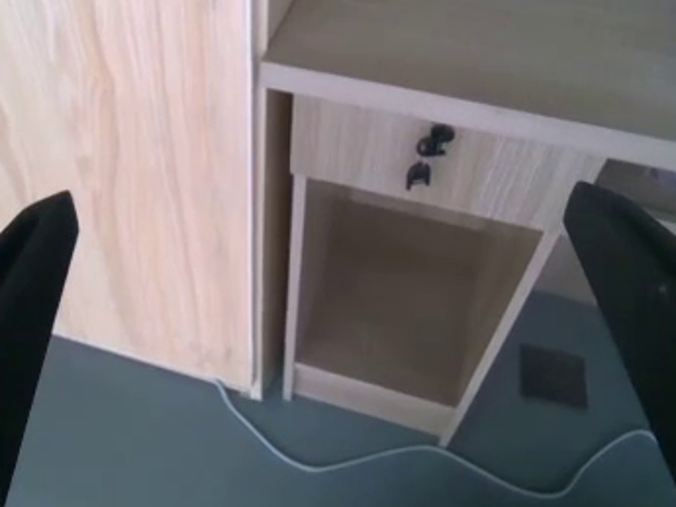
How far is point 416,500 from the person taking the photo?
3.411ft

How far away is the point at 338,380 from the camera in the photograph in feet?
3.416

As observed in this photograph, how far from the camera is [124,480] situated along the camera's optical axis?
100.0 centimetres

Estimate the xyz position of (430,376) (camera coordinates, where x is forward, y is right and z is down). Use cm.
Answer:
(104.4, 14.1, 19.5)

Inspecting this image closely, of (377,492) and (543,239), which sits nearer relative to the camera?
(543,239)

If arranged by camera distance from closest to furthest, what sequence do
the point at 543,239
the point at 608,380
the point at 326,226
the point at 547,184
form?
the point at 547,184
the point at 543,239
the point at 326,226
the point at 608,380

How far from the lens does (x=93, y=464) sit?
1.008 metres

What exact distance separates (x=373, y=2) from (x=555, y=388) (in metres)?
0.786

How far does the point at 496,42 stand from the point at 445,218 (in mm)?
603

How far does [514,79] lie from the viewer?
0.600 m

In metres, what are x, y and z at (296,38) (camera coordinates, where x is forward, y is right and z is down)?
(0.608, -0.040, -0.205)

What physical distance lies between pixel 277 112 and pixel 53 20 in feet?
0.772

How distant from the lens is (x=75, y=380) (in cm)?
108.7

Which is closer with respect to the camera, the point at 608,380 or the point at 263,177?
the point at 263,177

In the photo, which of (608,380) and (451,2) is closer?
(451,2)

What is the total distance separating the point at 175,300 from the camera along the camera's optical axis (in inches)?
35.15

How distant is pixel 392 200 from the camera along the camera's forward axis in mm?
1212

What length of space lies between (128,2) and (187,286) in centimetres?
40.9

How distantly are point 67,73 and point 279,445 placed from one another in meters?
0.689

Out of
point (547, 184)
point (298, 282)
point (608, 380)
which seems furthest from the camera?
point (608, 380)

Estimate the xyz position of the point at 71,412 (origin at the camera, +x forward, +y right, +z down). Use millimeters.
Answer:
(1053, -452, 271)

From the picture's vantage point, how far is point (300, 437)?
1.076m

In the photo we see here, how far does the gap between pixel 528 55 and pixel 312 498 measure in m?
0.727
